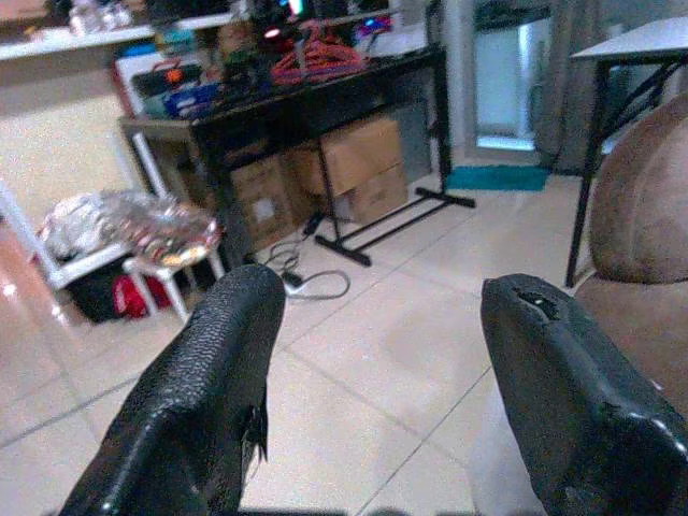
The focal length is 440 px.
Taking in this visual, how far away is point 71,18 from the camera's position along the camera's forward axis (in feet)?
5.636

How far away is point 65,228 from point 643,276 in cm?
184.1

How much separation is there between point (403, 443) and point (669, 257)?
69.7 cm

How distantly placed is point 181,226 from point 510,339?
1558 millimetres

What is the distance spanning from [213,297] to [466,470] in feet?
3.505

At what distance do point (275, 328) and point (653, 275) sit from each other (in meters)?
0.930

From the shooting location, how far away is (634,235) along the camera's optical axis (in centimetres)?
79.7

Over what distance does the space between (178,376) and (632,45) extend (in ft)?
4.642

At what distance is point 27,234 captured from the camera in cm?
150.2

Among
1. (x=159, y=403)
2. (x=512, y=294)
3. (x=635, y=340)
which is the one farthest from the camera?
(x=635, y=340)

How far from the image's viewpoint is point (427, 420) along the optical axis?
3.662ft

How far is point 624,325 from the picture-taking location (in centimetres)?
74.0

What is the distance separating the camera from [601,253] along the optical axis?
841 mm

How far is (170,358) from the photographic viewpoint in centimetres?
6.6

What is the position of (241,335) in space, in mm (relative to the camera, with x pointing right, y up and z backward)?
(-18, -13, -72)

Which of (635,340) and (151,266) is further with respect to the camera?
(151,266)

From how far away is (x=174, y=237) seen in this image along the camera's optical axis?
1.512 metres

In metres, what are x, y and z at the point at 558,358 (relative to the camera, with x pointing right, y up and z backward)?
(0.033, -0.016, -0.069)

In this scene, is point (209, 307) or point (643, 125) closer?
point (209, 307)

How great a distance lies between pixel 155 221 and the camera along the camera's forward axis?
1.474 m

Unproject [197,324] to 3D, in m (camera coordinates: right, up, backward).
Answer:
(-0.025, -0.011, -0.071)

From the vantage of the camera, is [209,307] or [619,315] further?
[619,315]

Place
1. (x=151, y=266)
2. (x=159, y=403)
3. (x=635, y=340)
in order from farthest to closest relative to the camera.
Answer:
(x=151, y=266) > (x=635, y=340) > (x=159, y=403)
